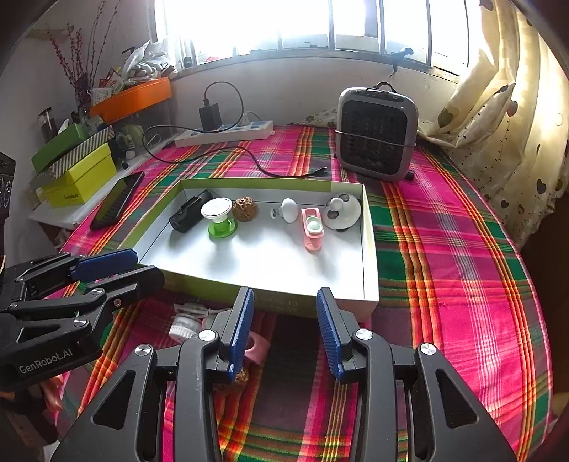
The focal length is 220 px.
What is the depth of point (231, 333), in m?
0.082
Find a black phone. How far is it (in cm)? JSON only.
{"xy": [113, 206], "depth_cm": 30.0}
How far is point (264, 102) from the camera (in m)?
0.534
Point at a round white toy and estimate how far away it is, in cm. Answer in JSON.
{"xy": [342, 210], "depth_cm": 22.0}
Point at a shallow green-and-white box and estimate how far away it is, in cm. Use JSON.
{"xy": [265, 257], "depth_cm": 20.9}
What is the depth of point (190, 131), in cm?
50.5
